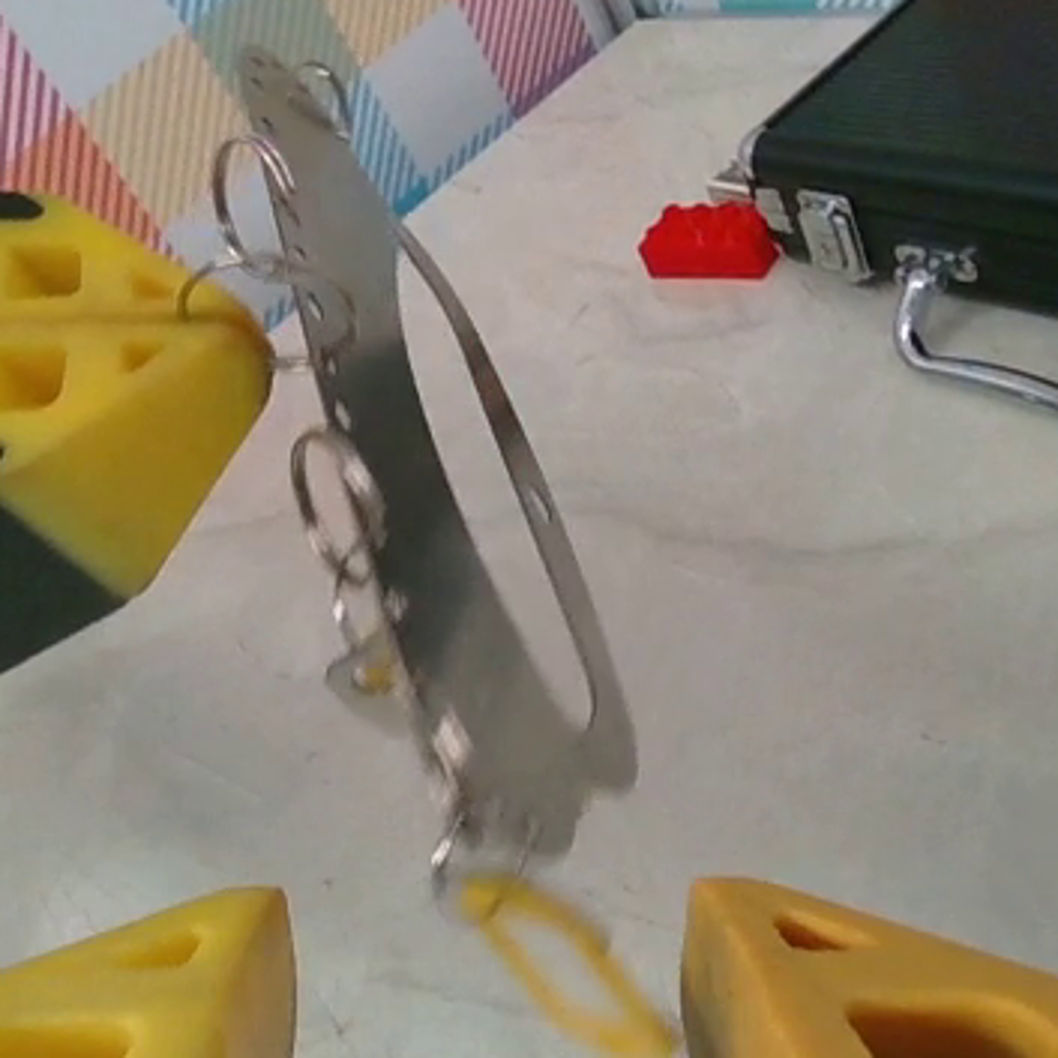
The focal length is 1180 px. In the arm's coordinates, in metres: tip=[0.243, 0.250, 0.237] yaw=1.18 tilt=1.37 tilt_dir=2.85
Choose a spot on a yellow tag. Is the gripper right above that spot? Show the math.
Yellow tag: pixel (636, 1038)
Going straight down, the gripper lands: below the image
Gap right in the image ≈ -0.058 m
Gap up in the image ≈ 0.106 m
Image right, in the arm's axes = (cos(yaw), sin(yaw)) = (cos(1.18), sin(1.18)) = (0.381, 0.925)
Image up, in the arm's axes = (-sin(yaw), cos(yaw)) = (-0.925, 0.381)
Move = gap right × image right + gap up × image up = -0.058 × (0.381, 0.925) + 0.106 × (-0.925, 0.381) = (-0.120, -0.013) m
Target = tip + move = (0.243, 0.250) + (-0.120, -0.013) = (0.123, 0.237) m
Length of the move = √((-0.120)² + (-0.013)²) = 0.121 m
Lined up (within 0.02 m)? 0.121 ≥ 0.02, so no
